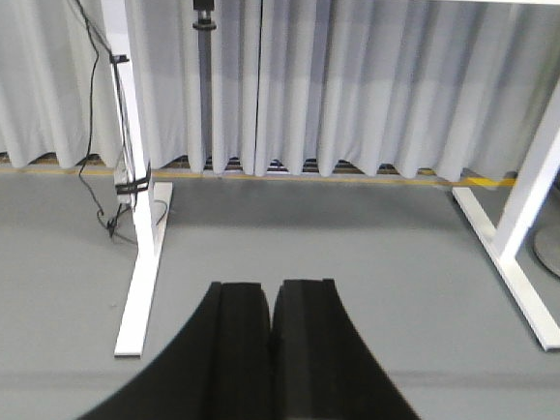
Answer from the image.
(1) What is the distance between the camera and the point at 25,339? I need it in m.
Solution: Depth: 1.14 m.
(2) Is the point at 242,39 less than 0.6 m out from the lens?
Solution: No.
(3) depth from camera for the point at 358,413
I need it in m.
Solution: Roughly 0.08 m from the viewpoint.
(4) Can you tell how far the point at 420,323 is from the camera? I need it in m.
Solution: It's roughly 1.27 m from the lens.
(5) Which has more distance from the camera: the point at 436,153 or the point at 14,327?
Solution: The point at 436,153 is the farther one.
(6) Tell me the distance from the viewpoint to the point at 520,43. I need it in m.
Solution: Roughly 1.51 m.
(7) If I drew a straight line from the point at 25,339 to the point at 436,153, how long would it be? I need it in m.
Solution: It comes to 1.43 m.
